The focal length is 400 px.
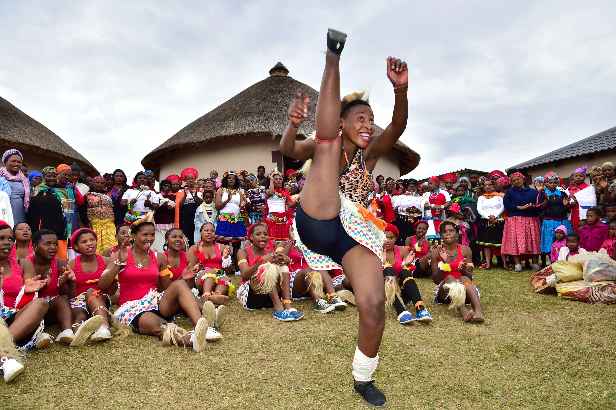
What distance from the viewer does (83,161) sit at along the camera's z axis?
1535cm

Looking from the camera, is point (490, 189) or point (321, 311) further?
point (490, 189)

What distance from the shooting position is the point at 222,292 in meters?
4.84

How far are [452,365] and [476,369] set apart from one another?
0.54 feet

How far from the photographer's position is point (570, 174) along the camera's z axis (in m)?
14.0

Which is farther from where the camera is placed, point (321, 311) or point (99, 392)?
point (321, 311)

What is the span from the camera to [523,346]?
131 inches

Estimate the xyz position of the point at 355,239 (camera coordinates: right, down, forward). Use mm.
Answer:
(280, 204, 2314)

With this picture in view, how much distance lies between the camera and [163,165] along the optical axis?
1548 cm

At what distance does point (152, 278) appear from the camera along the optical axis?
4.00 metres

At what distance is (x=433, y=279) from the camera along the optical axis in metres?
5.82

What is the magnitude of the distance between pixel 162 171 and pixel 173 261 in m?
11.9

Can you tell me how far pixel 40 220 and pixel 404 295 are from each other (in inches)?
210

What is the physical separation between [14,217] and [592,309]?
781 cm

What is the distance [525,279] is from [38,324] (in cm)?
652

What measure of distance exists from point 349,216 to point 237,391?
1.33 m

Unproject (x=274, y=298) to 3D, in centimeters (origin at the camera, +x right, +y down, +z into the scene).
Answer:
(-38, 107, 454)

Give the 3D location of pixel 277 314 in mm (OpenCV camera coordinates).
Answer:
(-330, 1197, 4336)

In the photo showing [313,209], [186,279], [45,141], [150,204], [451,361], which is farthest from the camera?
[45,141]

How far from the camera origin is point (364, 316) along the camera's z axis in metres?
2.28

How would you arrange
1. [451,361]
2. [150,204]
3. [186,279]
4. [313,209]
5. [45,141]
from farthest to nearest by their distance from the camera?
[45,141] > [150,204] > [186,279] > [451,361] > [313,209]

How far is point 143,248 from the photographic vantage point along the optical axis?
4.06 metres

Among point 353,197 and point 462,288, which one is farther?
point 462,288
